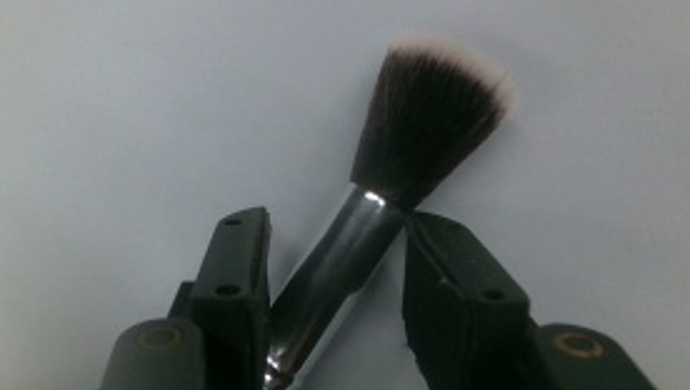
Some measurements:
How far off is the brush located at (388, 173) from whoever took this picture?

8.7 centimetres.

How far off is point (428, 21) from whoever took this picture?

11.5 centimetres.

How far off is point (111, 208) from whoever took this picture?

11.5 centimetres.

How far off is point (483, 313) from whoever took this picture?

6.7 centimetres.

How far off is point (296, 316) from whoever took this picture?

8.7 centimetres.

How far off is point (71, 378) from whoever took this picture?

11.1 centimetres.

